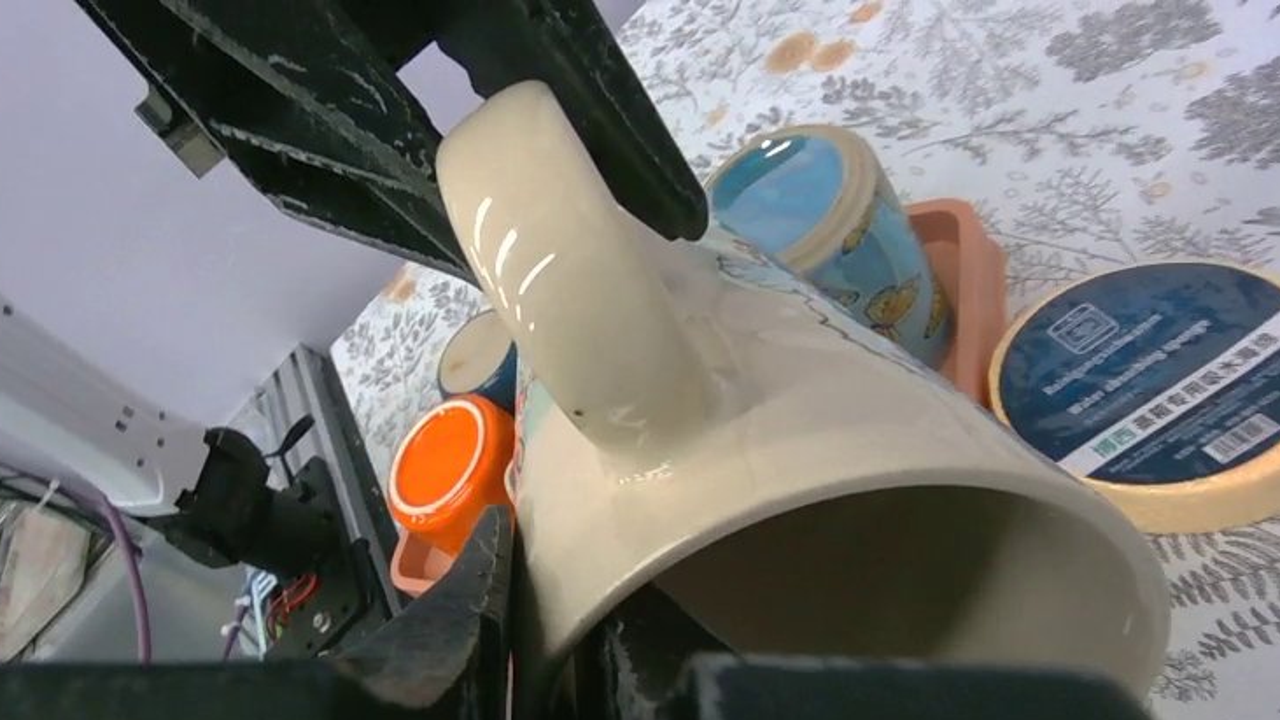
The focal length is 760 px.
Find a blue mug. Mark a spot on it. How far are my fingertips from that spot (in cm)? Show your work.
Where the fingertips would meet: at (551, 522), depth ~ 14.9 cm
Blue mug: at (802, 197), depth ~ 29.6 cm
Forward = object depth - fingertip depth = 29.6 - 14.9 = 14.7 cm
Right of the fingertips ~ 9.8 cm
Down from the fingertips ~ -10.9 cm
Total distance = sqrt(forward**2 + right**2 + down**2) = sqrt(14.7**2 + 9.8**2 + (-10.9)**2) = 20.8 cm
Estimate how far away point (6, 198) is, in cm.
66.7
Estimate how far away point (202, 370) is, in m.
0.83
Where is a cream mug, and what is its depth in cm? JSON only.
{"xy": [762, 472], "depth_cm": 9.1}
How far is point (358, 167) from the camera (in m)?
0.13
